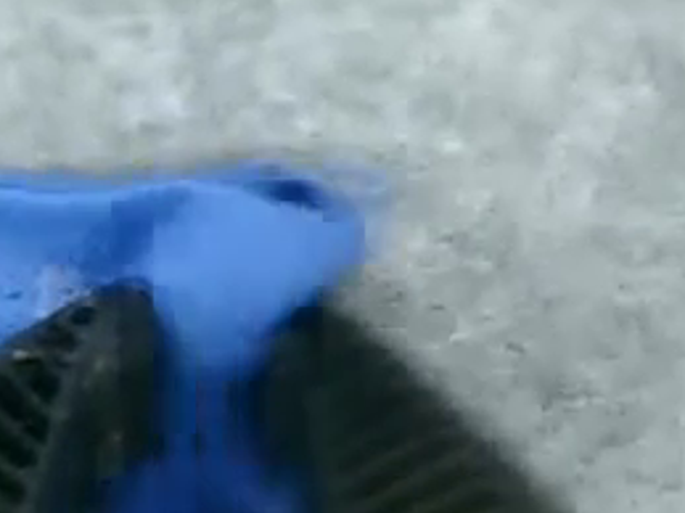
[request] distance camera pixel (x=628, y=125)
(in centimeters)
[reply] ~13.4 cm
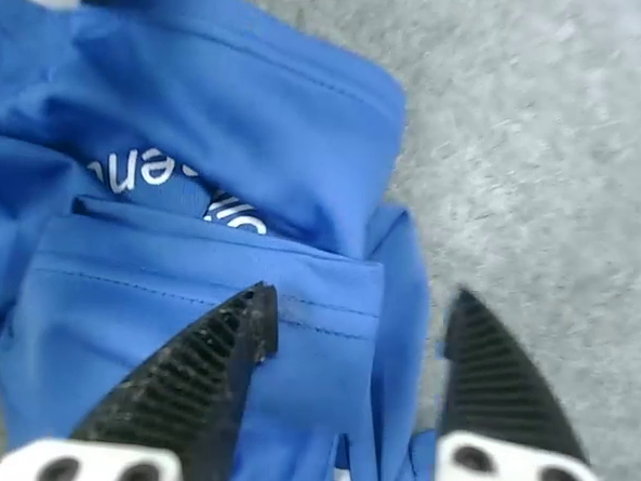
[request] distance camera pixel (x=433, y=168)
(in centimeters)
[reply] ~18.1 cm
